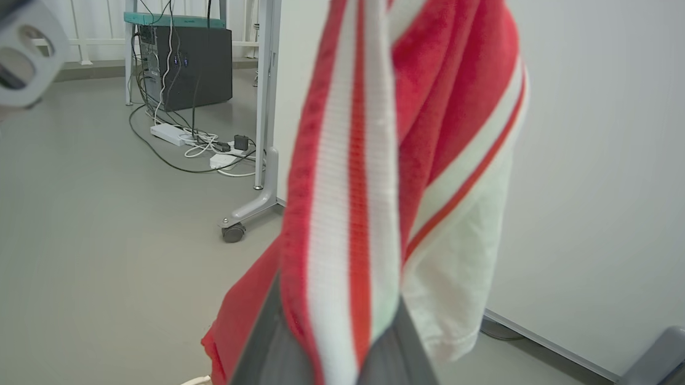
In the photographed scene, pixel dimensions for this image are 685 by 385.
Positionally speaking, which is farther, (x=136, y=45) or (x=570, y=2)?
(x=136, y=45)

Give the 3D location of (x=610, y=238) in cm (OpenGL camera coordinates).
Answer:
(46.4, -8.0, -51.6)

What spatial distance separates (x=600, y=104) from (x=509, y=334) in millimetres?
555

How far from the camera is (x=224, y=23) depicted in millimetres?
1846

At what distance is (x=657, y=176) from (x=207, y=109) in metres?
2.069

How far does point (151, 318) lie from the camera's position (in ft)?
2.063

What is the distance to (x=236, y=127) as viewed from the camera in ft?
5.612

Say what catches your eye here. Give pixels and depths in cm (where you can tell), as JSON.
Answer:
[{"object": "striped cloth", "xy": [345, 194]}, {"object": "dark computer case", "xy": [191, 66], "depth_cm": 172.3}]

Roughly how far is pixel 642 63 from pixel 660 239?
28.5cm

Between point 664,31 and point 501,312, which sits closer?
point 664,31

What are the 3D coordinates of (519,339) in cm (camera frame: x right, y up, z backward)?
(42.6, -35.4, -73.0)

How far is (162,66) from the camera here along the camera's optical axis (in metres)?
1.570

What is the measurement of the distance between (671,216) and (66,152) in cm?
181.5

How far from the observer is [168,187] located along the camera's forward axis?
1061mm

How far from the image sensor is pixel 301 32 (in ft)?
2.317

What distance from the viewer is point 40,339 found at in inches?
21.67

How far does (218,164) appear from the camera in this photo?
1234 mm

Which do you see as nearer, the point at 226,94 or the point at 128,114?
the point at 128,114
